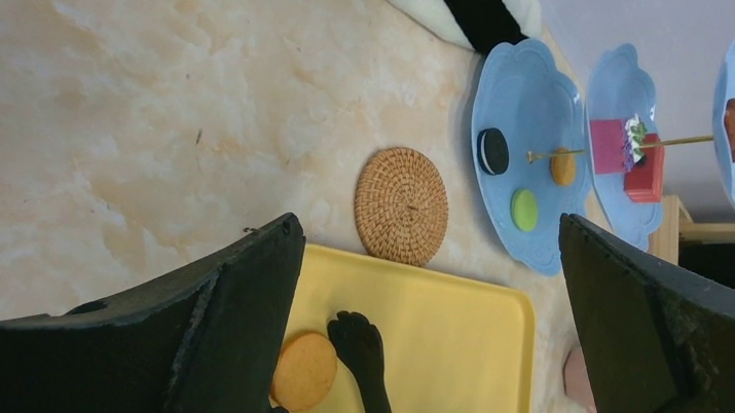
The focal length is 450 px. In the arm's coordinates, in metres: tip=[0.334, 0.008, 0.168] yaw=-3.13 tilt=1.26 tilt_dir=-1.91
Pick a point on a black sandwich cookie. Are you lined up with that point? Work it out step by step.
Black sandwich cookie: pixel (493, 156)
Spot straight below the gripper: (233, 242)
Error right in the image ~ 0.239 m
Error up in the image ~ 0.094 m
Image right, in the arm's axes = (cos(yaw), sin(yaw)) = (cos(-3.13), sin(-3.13)) = (-1.000, -0.012)
Image up, in the arm's axes = (-sin(yaw), cos(yaw)) = (0.012, -1.000)
Move = error right * image right + error up * image up = 0.239 * (-1.000, -0.012) + 0.094 * (0.012, -1.000) = (-0.238, -0.097) m
Target = tip + move = (0.334, 0.008) + (-0.238, -0.097) = (0.096, -0.089) m
Distance to move = sqrt((-0.238)**2 + (-0.097)**2) = 0.257 m
Lined up (within 0.02 m)? 0.257 >= 0.02, so no
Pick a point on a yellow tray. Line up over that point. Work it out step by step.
Yellow tray: pixel (453, 323)
Spot straight below the gripper: (233, 242)
Error right in the image ~ 0.193 m
Error up in the image ~ -0.057 m
Image right, in the arm's axes = (cos(yaw), sin(yaw)) = (cos(-3.13), sin(-3.13)) = (-1.000, -0.012)
Image up, in the arm's axes = (-sin(yaw), cos(yaw)) = (0.012, -1.000)
Move = error right * image right + error up * image up = 0.193 * (-1.000, -0.012) + (-0.057) * (0.012, -1.000) = (-0.194, 0.055) m
Target = tip + move = (0.334, 0.008) + (-0.194, 0.055) = (0.140, 0.063) m
Distance to move = sqrt((-0.194)**2 + 0.055**2) = 0.202 m
Lined up already (within 0.02 m)? 0.202 >= 0.02, so no
